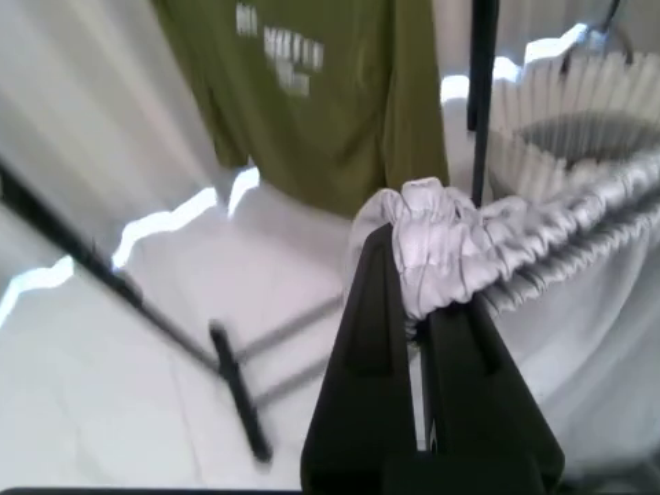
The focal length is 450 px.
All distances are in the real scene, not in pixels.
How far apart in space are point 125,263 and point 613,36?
1.854 meters

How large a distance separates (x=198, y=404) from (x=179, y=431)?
0.238ft

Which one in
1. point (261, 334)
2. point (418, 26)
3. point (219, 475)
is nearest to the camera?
point (418, 26)

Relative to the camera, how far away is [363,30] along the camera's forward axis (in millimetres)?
488

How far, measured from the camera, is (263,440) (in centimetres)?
104.3

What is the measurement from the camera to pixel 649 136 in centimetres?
96.9

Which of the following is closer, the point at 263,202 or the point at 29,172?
the point at 29,172

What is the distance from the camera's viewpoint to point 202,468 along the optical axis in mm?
1060

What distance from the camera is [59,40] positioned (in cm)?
107.3

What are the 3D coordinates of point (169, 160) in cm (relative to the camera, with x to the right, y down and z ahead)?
(-48.7, -26.8, 140.6)

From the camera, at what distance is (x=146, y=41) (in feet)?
3.747

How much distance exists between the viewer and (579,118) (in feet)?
3.356

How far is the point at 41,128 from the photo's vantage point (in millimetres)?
1203

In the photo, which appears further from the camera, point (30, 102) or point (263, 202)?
point (263, 202)

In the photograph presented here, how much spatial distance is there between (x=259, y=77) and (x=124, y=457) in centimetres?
97.7

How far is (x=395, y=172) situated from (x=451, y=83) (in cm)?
117.5

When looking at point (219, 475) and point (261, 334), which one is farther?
point (261, 334)

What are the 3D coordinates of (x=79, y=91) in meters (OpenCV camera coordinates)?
(-0.629, -0.394, 1.167)

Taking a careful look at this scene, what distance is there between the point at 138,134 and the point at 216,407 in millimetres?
788

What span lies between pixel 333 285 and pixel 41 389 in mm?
853

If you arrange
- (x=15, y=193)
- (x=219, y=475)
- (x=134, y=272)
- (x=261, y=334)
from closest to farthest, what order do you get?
1. (x=15, y=193)
2. (x=219, y=475)
3. (x=261, y=334)
4. (x=134, y=272)

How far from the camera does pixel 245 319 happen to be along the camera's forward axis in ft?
4.166

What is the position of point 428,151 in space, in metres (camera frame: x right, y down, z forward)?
(0.131, -0.126, 0.583)
